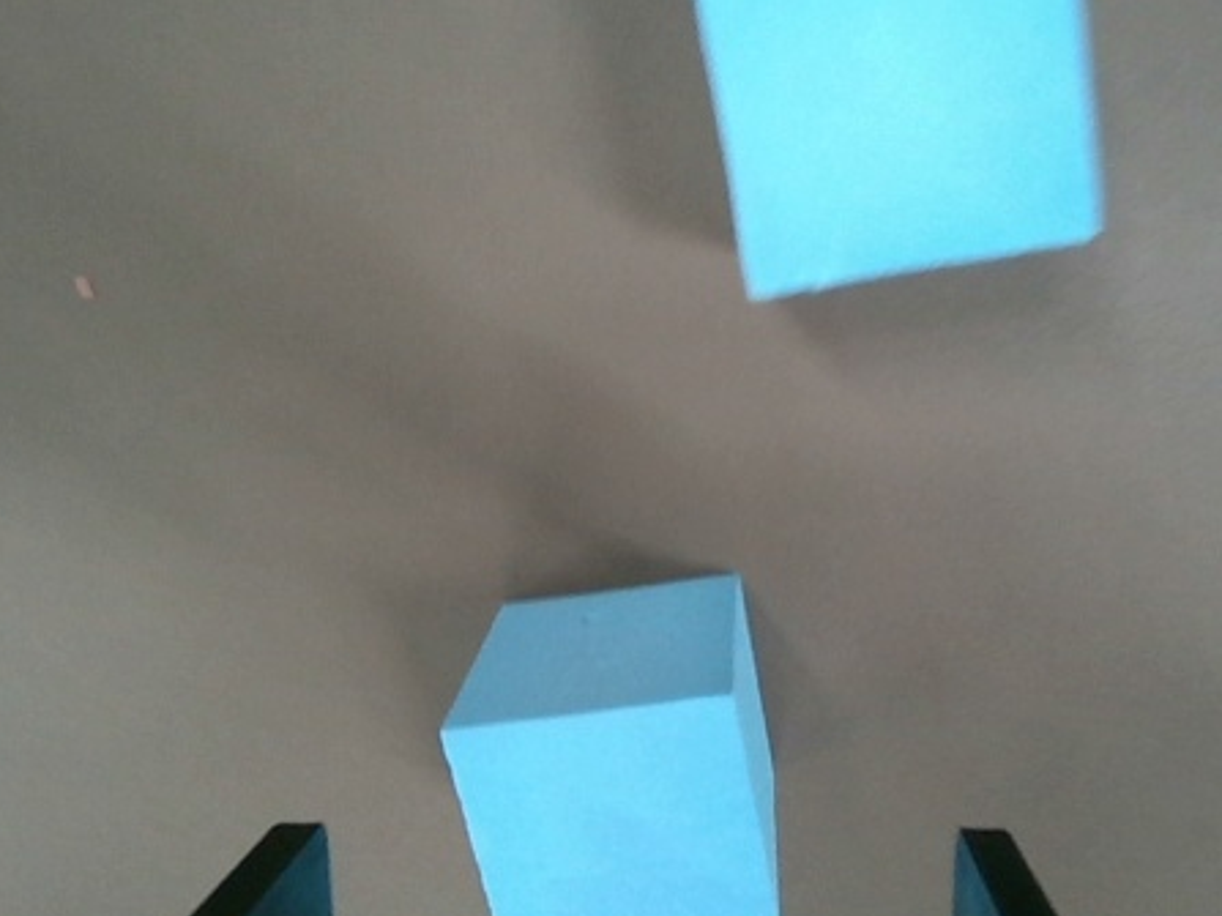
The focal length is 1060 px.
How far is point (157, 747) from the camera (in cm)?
28.8
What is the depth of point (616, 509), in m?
0.260
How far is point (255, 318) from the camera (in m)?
0.247
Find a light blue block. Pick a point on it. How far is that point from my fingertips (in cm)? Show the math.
Where the fingertips would meet: pixel (641, 888), depth: about 16.4 cm
Light blue block: pixel (892, 12), depth: about 16.6 cm
Forward = object depth - fingertip depth = 16.6 - 16.4 = 0.2 cm
Right of the fingertips: about 3.9 cm
Down from the fingertips: about -13.7 cm
Distance = sqrt(forward^2 + right^2 + down^2) = sqrt(0.2^2 + 3.9^2 + (-13.7)^2) = 14.2 cm
